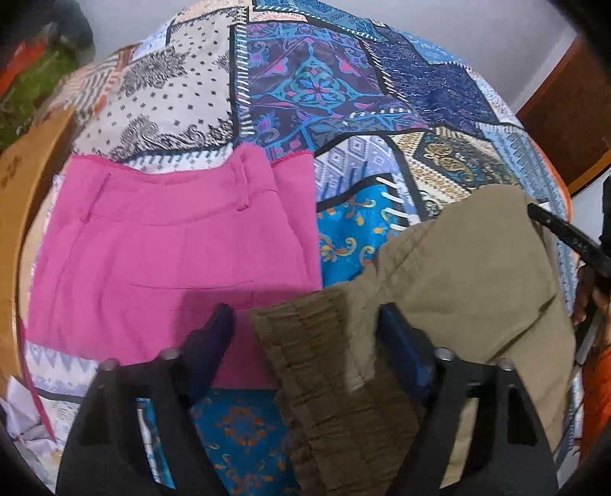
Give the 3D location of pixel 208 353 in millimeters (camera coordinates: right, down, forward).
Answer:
(-37, 41, 77)

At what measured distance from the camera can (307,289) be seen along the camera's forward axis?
11.5 cm

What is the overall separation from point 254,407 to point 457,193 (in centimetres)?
17.8

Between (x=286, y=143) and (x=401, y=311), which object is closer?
(x=401, y=311)

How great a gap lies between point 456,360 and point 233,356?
0.102 metres

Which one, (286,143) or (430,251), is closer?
(430,251)

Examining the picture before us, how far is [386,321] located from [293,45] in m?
0.318

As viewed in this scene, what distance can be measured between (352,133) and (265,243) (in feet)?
0.328

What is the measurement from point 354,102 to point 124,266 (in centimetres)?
26.8

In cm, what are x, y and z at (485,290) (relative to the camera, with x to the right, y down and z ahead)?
(8.3, 2.1, 8.4)

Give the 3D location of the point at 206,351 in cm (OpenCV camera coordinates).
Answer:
(-3.8, 4.0, 7.6)

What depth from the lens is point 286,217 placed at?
0.132 m

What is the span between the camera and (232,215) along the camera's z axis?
13.9 cm

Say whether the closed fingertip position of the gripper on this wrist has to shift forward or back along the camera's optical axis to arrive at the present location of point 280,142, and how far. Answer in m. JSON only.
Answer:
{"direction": "forward", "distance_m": 0.049}

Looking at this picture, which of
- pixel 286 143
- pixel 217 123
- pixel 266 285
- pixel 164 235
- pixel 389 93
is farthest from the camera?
pixel 389 93

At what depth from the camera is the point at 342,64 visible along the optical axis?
9.10 inches

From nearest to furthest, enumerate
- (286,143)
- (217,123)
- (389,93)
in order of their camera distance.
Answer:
1. (286,143)
2. (217,123)
3. (389,93)

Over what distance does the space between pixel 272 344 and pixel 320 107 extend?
214 millimetres

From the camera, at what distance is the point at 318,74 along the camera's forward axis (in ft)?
0.740

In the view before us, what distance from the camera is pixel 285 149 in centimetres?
17.2

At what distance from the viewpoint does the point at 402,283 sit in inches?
3.83

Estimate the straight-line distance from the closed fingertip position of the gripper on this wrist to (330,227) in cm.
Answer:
4.8

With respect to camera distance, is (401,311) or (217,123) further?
(217,123)

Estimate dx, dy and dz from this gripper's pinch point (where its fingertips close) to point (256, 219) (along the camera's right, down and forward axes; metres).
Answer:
(-0.029, -0.050, 0.002)

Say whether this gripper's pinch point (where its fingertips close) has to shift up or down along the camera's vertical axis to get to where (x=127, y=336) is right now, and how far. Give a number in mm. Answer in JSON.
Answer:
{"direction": "down", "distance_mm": 24}

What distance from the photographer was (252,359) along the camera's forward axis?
106mm

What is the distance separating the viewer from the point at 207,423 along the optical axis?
106 mm
